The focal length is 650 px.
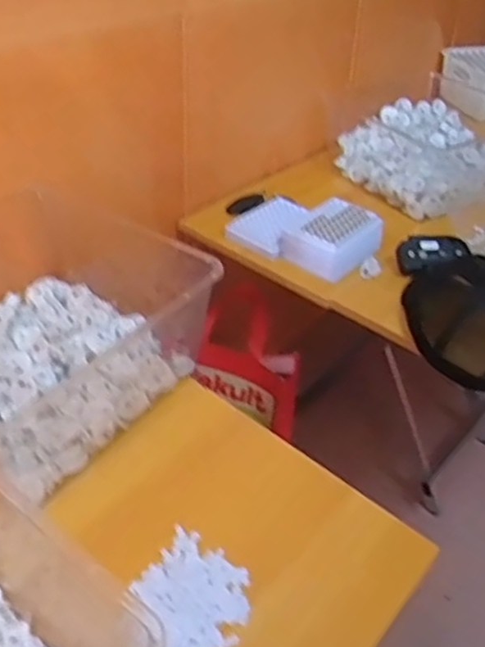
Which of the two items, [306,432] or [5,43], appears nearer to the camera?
[5,43]

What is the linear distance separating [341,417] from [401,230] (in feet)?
1.31

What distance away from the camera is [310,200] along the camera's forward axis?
47.16 inches

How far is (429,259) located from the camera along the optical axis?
0.94m

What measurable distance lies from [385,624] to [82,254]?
591mm

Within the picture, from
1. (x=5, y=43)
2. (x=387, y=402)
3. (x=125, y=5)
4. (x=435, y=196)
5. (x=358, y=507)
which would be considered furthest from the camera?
(x=387, y=402)

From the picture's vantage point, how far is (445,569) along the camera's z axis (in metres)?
1.12

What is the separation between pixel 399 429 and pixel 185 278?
559 mm

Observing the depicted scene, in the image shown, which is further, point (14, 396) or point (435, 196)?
point (435, 196)

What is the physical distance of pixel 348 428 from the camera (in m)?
1.28

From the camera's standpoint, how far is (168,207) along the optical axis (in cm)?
101.1

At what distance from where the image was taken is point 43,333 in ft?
2.49

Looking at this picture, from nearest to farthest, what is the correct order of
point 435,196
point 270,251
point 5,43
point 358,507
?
point 358,507 < point 5,43 < point 270,251 < point 435,196

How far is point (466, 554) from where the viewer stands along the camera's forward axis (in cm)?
116.3

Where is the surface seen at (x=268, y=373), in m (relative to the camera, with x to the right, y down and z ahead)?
(0.045, 0.081, 1.110)

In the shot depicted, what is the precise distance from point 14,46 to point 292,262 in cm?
45.6

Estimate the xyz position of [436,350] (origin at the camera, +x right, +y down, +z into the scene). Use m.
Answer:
(0.241, 0.033, 0.803)

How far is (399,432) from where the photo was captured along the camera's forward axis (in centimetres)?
125.2

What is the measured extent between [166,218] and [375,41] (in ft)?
2.91

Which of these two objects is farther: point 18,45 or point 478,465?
point 478,465

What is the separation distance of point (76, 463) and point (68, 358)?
0.12m

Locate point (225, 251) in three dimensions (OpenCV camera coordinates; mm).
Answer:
(-25, -112, 992)

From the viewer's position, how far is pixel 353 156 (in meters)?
1.19
